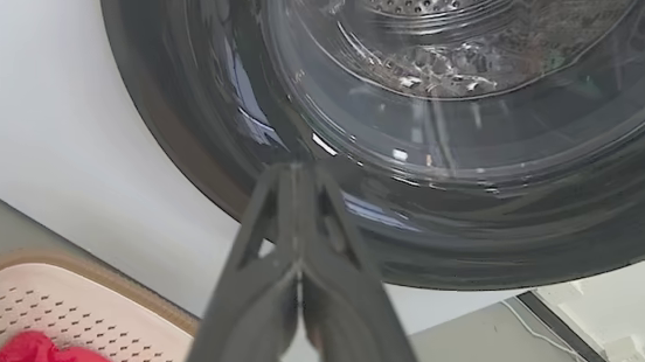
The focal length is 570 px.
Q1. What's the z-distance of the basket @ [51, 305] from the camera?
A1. 46.4 centimetres.

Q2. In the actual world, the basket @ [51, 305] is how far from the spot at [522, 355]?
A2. 127.8 centimetres.

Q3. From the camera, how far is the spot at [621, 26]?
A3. 41.7 centimetres.

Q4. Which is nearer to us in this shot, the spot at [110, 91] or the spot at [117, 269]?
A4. The spot at [110, 91].

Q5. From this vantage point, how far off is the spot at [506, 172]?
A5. 48.7 centimetres.

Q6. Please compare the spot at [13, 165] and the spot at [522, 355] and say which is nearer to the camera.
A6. The spot at [13, 165].

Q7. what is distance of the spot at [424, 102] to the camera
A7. 45.9 centimetres.

